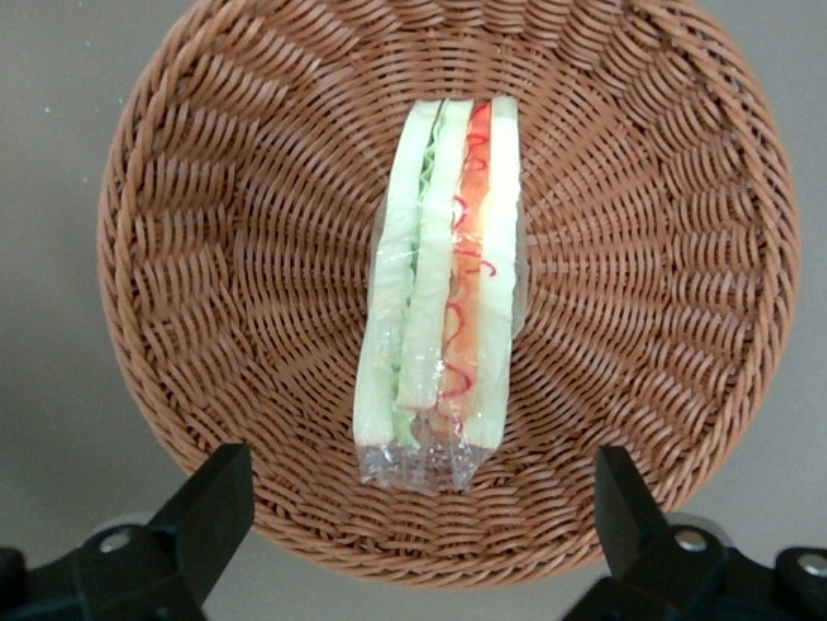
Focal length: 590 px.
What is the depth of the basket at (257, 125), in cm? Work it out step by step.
True size ≈ 28.9 cm
Edges: (98, 245), (799, 245)
Apparent size = 799 − 98 = 701 px
Distance from the camera = focal length × true size / apparent size = 590 × 28.9 / 701 = 24.3 cm
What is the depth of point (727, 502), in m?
0.32
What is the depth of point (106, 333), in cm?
30.1
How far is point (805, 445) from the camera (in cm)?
31.8
